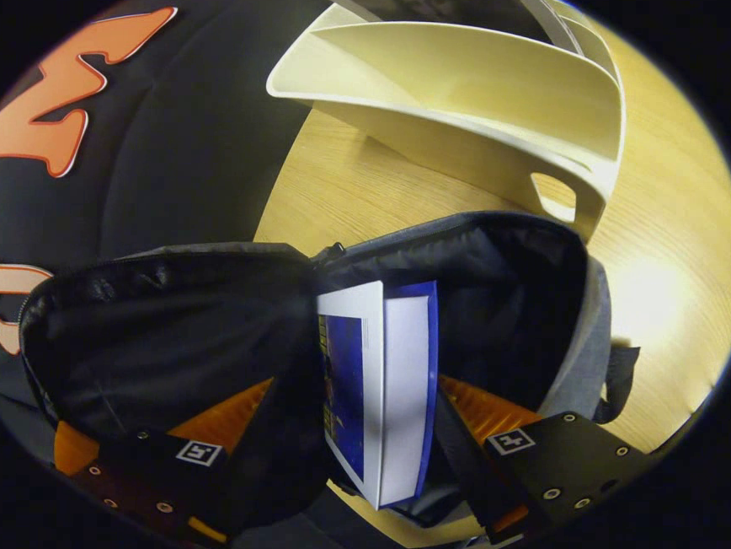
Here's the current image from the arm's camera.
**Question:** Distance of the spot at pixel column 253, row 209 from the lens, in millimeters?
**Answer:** The camera sees the spot at pixel column 253, row 209 at a depth of 503 millimeters.

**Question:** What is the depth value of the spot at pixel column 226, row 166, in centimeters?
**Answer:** The range from the camera to the spot at pixel column 226, row 166 is 39.5 centimeters.

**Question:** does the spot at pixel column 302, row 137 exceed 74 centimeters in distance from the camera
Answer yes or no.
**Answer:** no

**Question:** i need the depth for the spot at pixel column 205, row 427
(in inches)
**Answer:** The distance between the lens and the spot at pixel column 205, row 427 is 3.1 inches.

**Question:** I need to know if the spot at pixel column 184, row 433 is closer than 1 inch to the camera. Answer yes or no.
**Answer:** no

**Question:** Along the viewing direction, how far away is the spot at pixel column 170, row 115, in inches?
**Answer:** From where the picture was taken, the spot at pixel column 170, row 115 is about 10.1 inches away.

